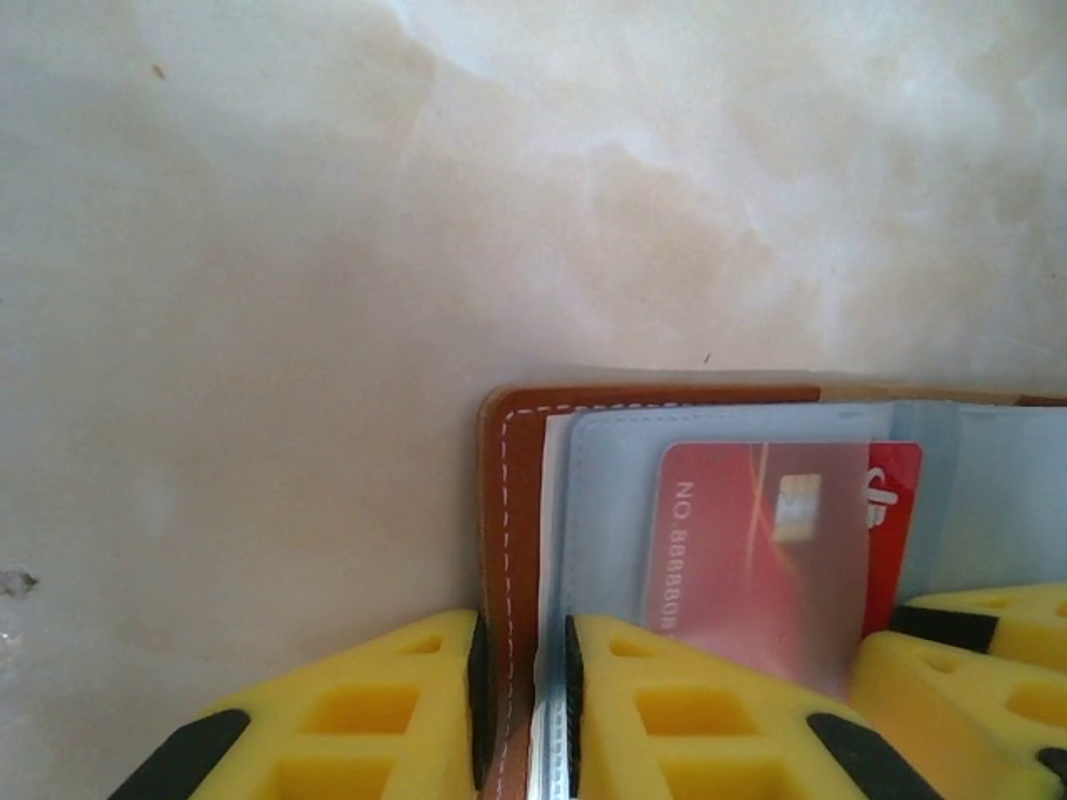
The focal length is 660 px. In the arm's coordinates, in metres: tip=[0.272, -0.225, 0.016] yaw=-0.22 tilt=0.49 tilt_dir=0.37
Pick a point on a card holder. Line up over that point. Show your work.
Card holder: at (514, 500)
Where the gripper would land: (528, 644)
Gap right in the picture ≈ -0.003 m
Gap up in the picture ≈ 0.023 m
Picture right, in the arm's axes = (cos(yaw), sin(yaw)) = (cos(-0.22), sin(-0.22)) = (0.976, -0.218)
Picture up, in the arm's axes = (-sin(yaw), cos(yaw)) = (0.218, 0.976)
Move = gap right × picture right + gap up × picture up = -0.003 × (0.976, -0.218) + 0.023 × (0.218, 0.976) = (0.002, 0.023) m
Goal = tip + move = (0.272, -0.225) + (0.002, 0.023) = (0.274, -0.202) m
Length of the move = √(0.002² + 0.023²) = 0.023 m
Lined up before moving (within 0.02 m)? 0.023 ≥ 0.02, so no
